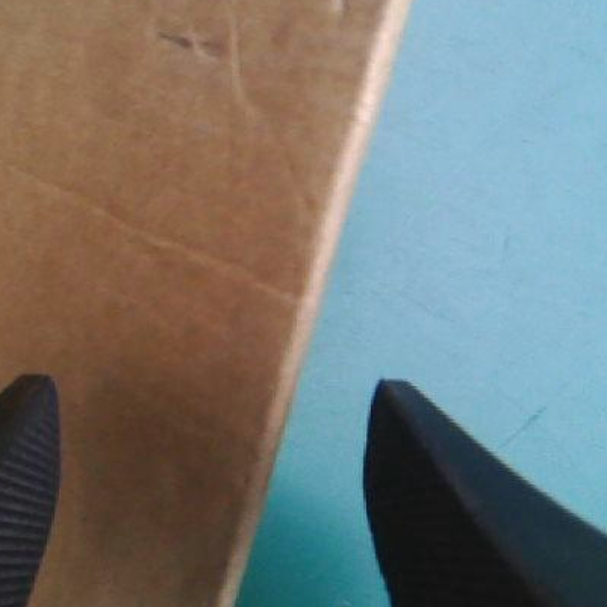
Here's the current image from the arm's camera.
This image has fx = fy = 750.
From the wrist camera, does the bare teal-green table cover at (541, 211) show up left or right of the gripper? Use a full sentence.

Measured against the claw, the bare teal-green table cover at (541, 211) lies right.

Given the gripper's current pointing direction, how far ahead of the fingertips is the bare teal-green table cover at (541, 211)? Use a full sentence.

Moving straight along its axis, the tool tip reaches the level of the bare teal-green table cover at (541, 211) after 100 mm.

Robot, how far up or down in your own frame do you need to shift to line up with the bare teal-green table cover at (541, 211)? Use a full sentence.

The up/down move of the end effector in its own frame that lines it up with the bare teal-green table cover at (541, 211) is 4 mm up.

